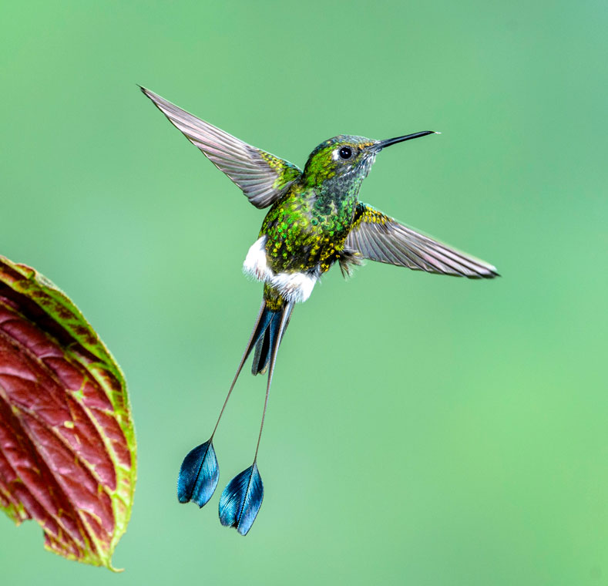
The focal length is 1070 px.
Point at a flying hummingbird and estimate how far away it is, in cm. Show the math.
Position in the image: (298, 261)
Edge pixels: (221, 520), (338, 137)
Span in pixels = √((338 − 221)² + (520 − 137)²) = 400 px
Real span ≈ 10.3 cm
Distance = focal length × real span / span in pixels = 1070 × 10.3 / 400 = 27.6 cm
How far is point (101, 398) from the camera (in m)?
0.21
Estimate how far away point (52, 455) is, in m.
0.21
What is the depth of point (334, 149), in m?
0.27
